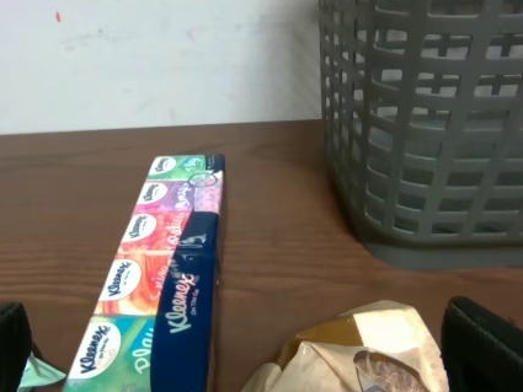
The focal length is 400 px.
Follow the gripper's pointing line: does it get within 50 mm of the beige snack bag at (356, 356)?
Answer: No
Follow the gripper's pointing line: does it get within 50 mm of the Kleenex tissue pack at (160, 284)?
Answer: No
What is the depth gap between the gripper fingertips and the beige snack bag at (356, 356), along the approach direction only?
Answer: About 2.9 in
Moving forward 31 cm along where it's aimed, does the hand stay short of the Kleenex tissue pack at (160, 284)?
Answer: No
